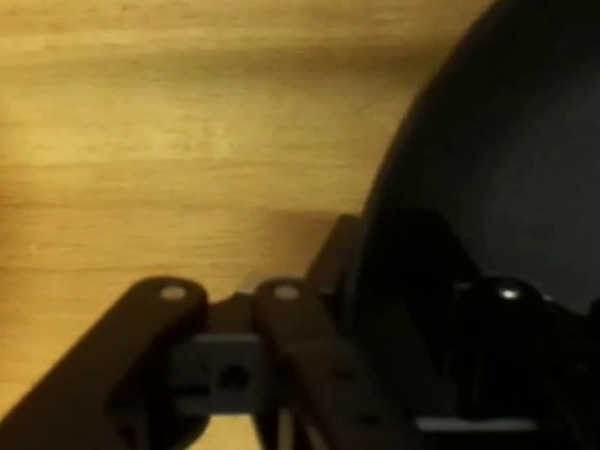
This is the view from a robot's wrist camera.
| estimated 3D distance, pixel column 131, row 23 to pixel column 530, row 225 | 4.5 inches. |
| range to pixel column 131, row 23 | 7.5 inches. |
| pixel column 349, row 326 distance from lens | 4.7 inches. |
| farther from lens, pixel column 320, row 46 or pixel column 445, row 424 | Pixel column 320, row 46. |
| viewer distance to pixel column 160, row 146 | 7.9 inches. |
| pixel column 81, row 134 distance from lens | 7.9 inches. |
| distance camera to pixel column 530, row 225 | 7.1 inches. |
